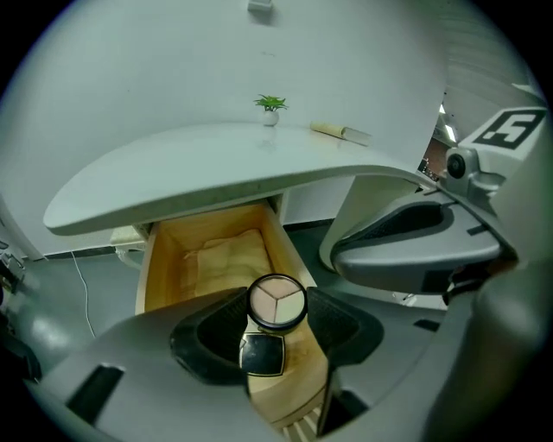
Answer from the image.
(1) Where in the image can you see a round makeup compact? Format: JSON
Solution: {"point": [277, 305]}
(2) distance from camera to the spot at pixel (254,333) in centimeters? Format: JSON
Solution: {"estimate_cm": 16}
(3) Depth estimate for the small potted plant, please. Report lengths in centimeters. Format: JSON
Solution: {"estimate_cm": 30}
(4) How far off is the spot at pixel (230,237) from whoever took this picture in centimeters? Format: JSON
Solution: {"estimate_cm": 28}
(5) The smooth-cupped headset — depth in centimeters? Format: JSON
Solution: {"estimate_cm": null}
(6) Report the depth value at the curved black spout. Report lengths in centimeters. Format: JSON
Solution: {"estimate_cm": null}
